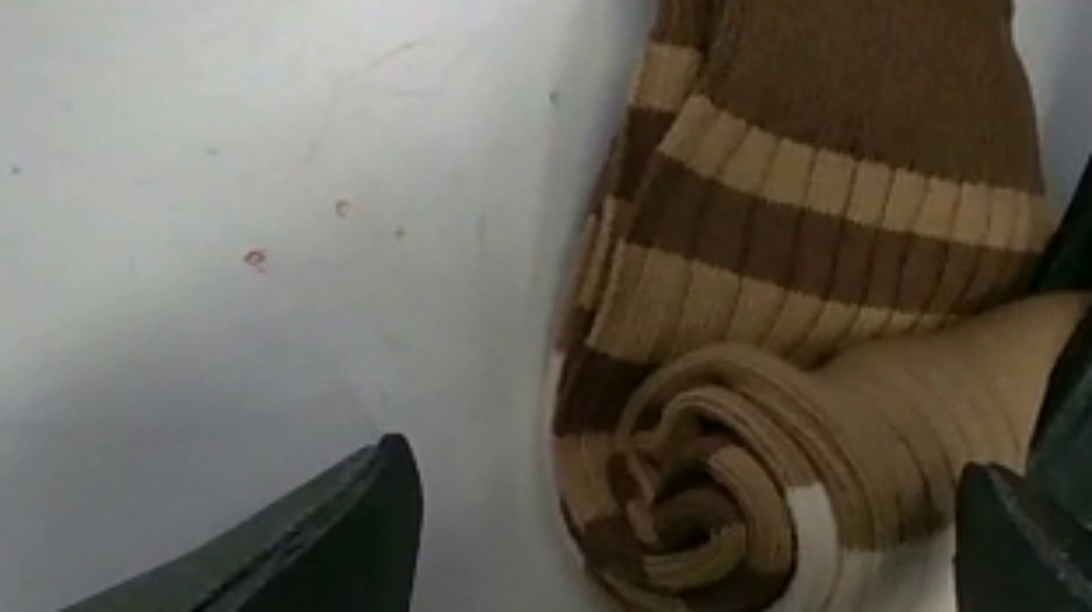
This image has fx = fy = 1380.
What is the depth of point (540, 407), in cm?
17.4
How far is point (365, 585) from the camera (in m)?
0.13
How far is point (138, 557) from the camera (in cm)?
14.4
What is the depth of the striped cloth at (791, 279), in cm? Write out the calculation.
Real span ~ 6.6 cm
Edges: (584, 234), (1066, 340)
Span in pixels = sqrt((1066 - 584)**2 + (340 - 234)**2) = 494 px
Distance = focal length * real span / span in pixels = 1380 * 6.6 / 494 = 18.4 cm
